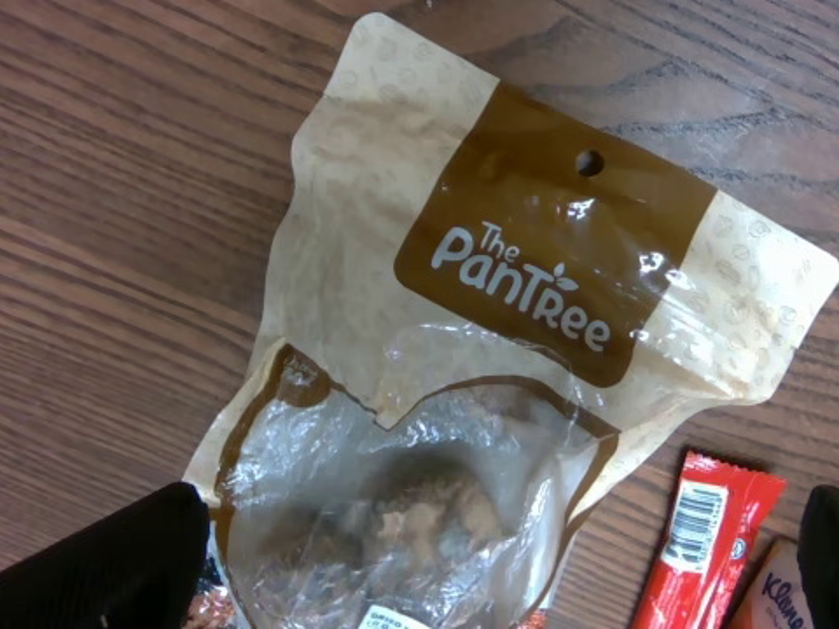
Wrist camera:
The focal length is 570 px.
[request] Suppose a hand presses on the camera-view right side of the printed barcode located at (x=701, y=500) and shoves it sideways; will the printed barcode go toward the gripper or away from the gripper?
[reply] toward the gripper
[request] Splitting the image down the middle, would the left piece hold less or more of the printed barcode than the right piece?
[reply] less
